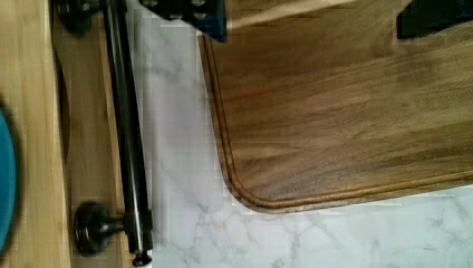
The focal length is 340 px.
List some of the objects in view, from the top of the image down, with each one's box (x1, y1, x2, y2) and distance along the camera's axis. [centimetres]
- wooden cutting board: [201, 0, 473, 212]; 38.2 cm
- black metal bar: [104, 0, 153, 256]; 31.2 cm
- wooden drawer: [0, 0, 132, 268]; 29.5 cm
- blue plate: [0, 112, 17, 253]; 26.1 cm

